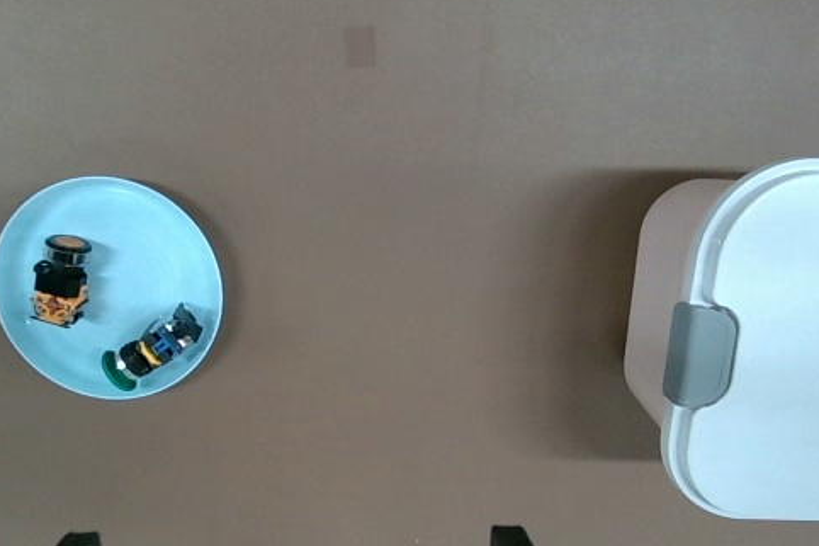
Input: Sorting the image centre and the white lidded box near [787, 339] by x descending, which comes first, the centre or the object?
Output: the object
Input: To set a cup down as far from the orange switch as possible, which side of the image should it go on, right or left?
Output: right
